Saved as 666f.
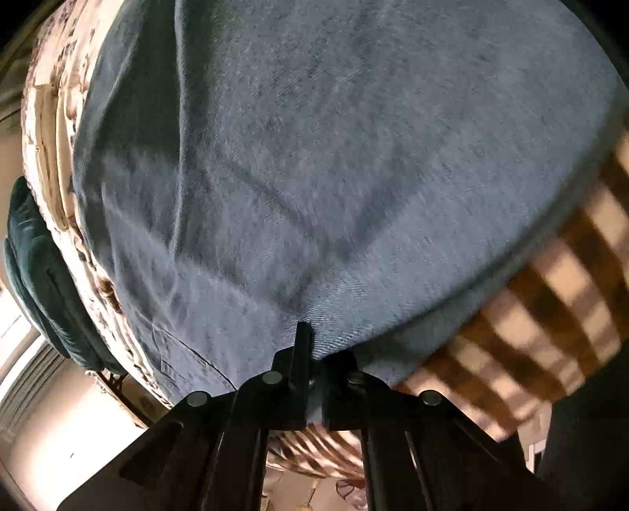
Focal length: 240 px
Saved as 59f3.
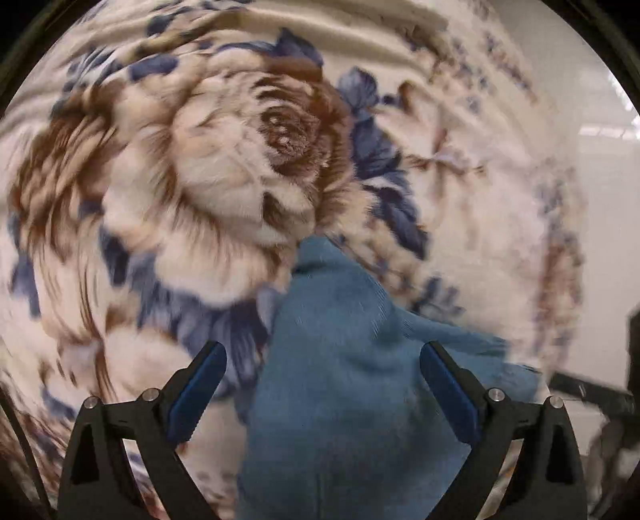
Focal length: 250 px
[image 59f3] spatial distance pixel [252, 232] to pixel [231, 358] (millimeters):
86
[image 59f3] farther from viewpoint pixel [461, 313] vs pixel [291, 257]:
pixel [461, 313]
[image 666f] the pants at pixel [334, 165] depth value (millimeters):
83
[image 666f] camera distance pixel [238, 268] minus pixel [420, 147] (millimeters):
51
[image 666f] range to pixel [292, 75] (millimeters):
71
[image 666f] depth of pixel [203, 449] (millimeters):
47
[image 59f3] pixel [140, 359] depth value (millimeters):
130
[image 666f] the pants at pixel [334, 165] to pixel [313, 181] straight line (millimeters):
11
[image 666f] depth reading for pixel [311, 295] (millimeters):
111
